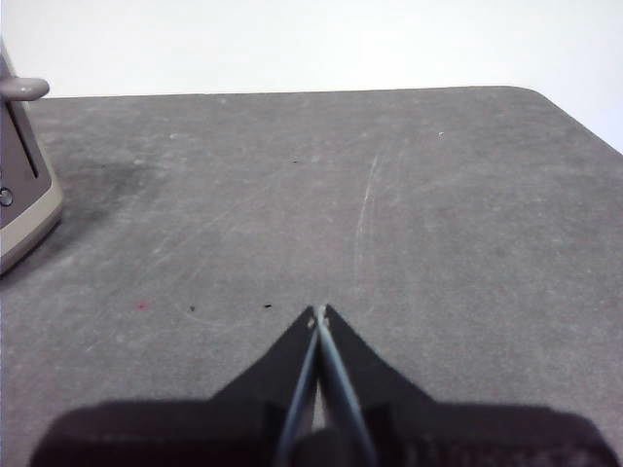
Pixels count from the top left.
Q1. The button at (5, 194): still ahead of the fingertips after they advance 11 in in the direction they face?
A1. no

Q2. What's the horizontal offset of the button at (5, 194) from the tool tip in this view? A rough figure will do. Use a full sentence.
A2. The lateral move that lines the hand up with the button at (5, 194) is 0.23 m left.

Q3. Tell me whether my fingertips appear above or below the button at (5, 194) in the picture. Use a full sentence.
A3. In the picture, the fingertips are below the button at (5, 194).

